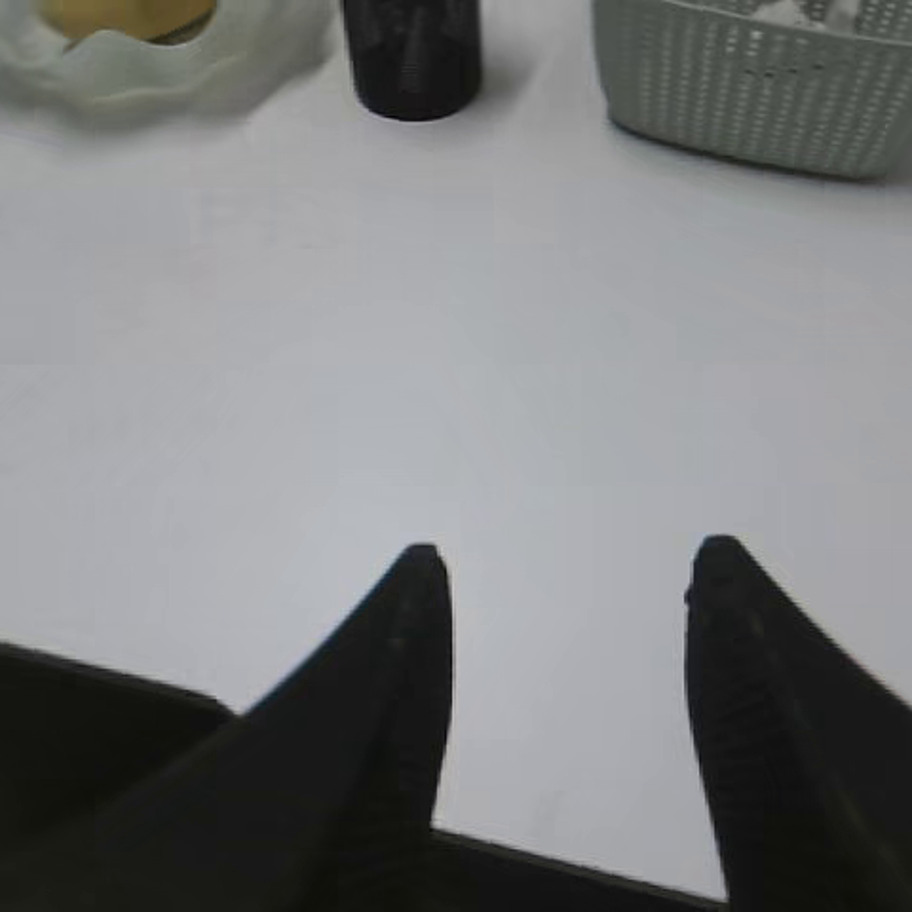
Moving forward 70 cm along where it's aimed, does the hand stay short of the basket at pixel x=793, y=76? Write 1 for yes and 0 for no.
0
How far is the basket at pixel x=793, y=76 from the tool's pointing line, up or down, in the wrist camera image in centimetres?
4 cm up
How far must I translate sideways so my jaws align with the basket at pixel x=793, y=76 in centimetres?
11 cm right
